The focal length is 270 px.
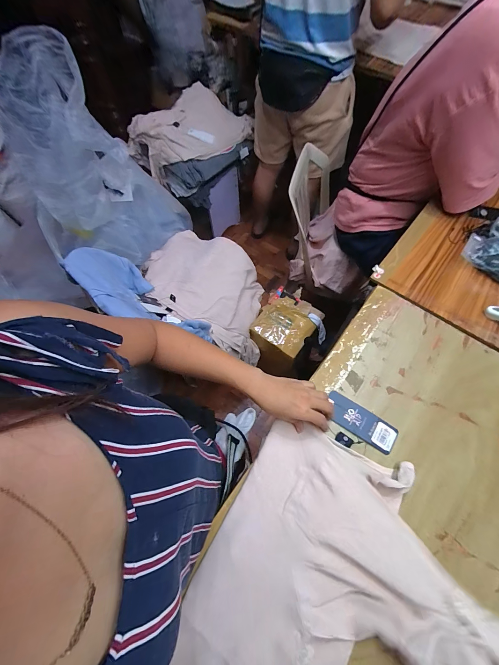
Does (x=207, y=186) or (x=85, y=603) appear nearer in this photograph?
(x=85, y=603)

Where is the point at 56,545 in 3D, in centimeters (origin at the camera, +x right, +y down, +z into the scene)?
(-11.4, 12.6, 16.1)

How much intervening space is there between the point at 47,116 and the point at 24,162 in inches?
6.18

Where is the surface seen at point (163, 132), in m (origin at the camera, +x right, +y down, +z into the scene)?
(-0.401, -0.931, 1.262)

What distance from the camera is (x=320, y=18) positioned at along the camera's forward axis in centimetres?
85.4

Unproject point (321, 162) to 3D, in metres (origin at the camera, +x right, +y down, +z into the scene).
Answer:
(0.284, -0.674, 1.074)

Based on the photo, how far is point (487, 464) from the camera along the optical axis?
0.414m

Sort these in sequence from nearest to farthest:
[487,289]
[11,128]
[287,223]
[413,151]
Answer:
[487,289] → [413,151] → [11,128] → [287,223]

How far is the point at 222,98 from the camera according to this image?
5.450 feet

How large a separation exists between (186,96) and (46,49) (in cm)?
69.9

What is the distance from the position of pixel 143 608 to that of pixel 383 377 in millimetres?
433

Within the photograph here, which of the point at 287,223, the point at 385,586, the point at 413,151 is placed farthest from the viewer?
the point at 287,223

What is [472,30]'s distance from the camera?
448 mm

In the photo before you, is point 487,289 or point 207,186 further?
point 207,186

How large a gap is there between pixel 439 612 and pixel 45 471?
17.46 inches

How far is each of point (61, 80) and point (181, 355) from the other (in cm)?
101.3

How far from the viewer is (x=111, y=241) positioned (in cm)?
98.0

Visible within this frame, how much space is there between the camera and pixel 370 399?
0.459m

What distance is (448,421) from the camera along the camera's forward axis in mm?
442

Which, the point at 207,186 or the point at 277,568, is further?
the point at 207,186

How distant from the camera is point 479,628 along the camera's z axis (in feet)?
0.987

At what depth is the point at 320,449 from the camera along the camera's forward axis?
16.38 inches

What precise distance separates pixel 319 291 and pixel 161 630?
3.528ft
